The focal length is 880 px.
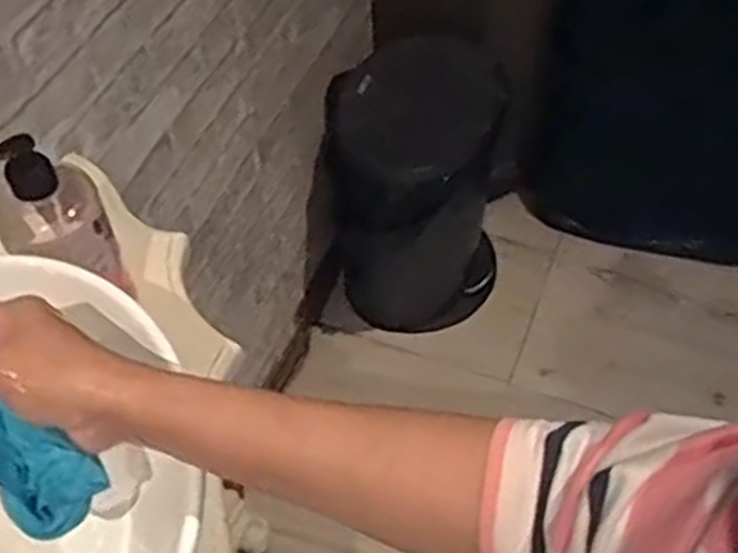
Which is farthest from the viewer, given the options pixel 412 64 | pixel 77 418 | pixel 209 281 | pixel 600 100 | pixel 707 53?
pixel 600 100

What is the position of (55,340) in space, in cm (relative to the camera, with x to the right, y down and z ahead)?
(-15.6, 3.2, 45.2)

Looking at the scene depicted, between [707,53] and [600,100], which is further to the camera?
[600,100]

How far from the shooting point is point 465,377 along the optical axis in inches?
61.85

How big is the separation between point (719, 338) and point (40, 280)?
131.2cm

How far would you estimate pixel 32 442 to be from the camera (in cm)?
45.8

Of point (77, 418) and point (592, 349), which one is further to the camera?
point (592, 349)

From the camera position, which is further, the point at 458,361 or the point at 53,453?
the point at 458,361

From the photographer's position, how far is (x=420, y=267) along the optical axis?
1.637m

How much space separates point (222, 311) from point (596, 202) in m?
0.938

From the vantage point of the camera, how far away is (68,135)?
81.9 centimetres

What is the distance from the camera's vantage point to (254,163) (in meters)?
1.225

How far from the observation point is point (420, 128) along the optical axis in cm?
133.3

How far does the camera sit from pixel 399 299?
1.608 m

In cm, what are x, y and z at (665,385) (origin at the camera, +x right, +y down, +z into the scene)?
(52.8, 19.5, 154.3)

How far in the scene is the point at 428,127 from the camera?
1335 millimetres

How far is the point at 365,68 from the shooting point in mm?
1365

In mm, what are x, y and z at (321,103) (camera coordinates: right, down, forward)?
(-76, -279, 1425)

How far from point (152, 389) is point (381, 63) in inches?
39.41

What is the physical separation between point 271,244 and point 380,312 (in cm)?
30.9

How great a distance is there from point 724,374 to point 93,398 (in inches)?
53.09

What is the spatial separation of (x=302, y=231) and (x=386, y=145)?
26.1 cm

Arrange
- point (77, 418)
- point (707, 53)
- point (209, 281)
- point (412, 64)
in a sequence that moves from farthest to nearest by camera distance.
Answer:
point (707, 53)
point (412, 64)
point (209, 281)
point (77, 418)
